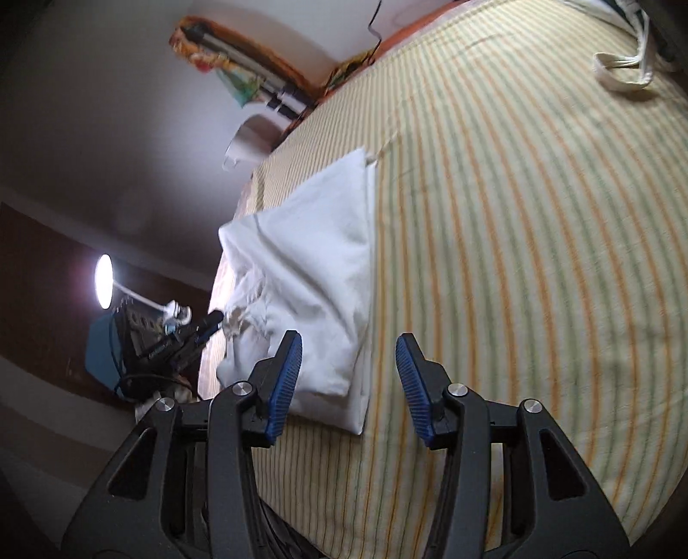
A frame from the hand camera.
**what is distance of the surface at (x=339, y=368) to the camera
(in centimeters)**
about 14.3 centimeters

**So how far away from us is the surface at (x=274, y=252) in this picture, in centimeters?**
about 21.0 centimeters

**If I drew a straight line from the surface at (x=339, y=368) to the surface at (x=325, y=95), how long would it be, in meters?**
about 0.458 meters

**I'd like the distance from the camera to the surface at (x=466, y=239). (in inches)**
about 5.1 inches

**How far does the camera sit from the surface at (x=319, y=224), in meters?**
about 0.205 meters

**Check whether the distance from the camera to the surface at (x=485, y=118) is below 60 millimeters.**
no

